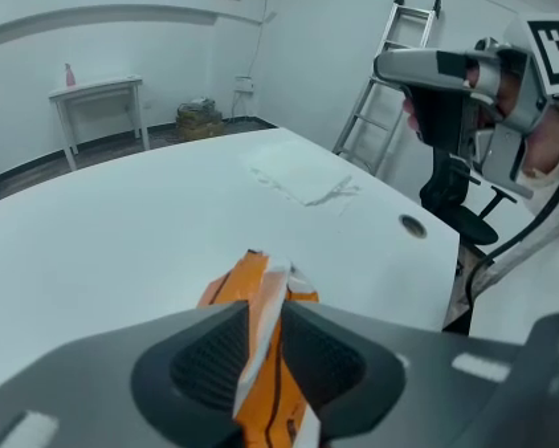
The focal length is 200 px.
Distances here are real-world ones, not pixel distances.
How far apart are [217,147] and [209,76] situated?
2.071 metres

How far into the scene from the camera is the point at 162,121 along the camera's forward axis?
5.757ft

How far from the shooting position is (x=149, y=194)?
0.268 m

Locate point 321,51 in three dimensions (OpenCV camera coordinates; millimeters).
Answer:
(431, -1636, 1505)

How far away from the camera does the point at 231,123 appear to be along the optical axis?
2.284 metres

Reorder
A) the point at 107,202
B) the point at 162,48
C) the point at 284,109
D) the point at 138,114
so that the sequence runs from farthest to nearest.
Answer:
the point at 284,109 > the point at 138,114 > the point at 162,48 > the point at 107,202

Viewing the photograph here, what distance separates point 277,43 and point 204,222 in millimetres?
2438

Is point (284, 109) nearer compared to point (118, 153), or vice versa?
point (118, 153)

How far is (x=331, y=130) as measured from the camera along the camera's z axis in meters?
1.882

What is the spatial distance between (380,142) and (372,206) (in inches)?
64.00

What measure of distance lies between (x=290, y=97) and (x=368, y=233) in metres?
2.179

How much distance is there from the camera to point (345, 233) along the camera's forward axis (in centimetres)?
29.2

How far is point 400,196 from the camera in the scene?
41.6 centimetres

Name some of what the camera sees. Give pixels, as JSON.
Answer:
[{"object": "orange tissue pack", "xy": [239, 284]}]

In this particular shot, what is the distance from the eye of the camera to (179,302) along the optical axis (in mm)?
178

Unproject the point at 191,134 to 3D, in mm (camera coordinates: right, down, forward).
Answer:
(-865, -879, 1741)

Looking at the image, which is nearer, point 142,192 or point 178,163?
point 142,192

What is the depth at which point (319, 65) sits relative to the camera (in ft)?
5.235
